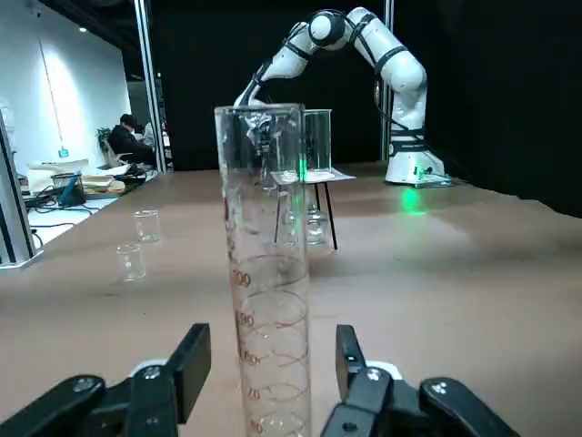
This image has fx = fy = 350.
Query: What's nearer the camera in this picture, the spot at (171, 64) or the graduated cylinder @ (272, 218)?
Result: graduated cylinder @ (272, 218)
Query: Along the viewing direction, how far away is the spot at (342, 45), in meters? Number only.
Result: 1.19
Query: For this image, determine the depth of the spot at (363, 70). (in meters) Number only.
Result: 1.72
